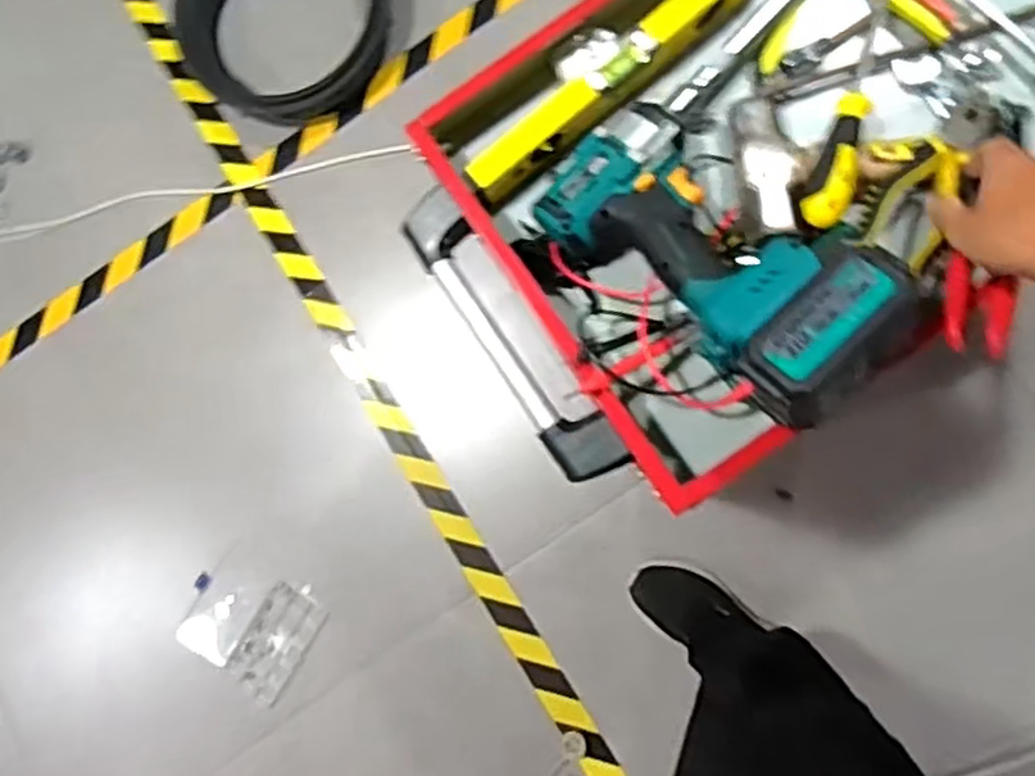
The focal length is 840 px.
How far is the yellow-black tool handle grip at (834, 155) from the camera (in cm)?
60.5
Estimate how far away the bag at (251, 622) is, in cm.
133.7
